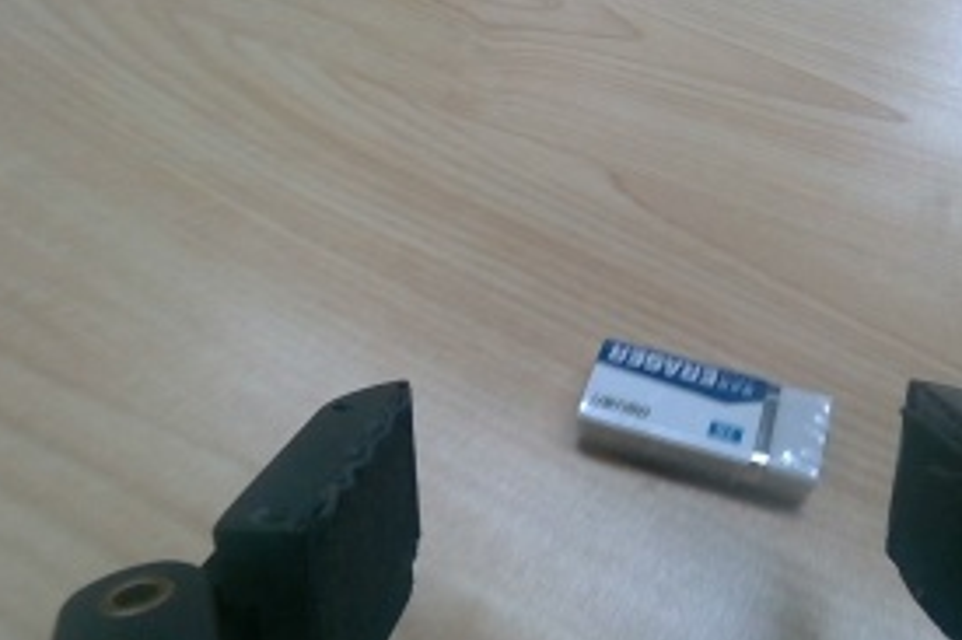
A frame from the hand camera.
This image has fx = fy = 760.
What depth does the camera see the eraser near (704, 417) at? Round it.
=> Estimated at 5 in.
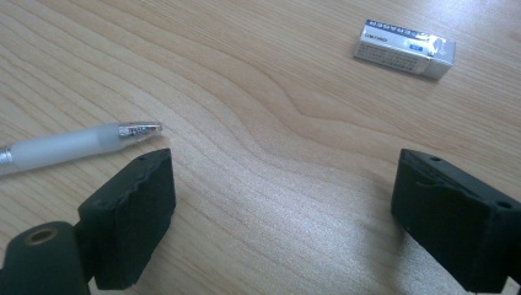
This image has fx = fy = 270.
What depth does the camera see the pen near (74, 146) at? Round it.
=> Estimated at 4 in.
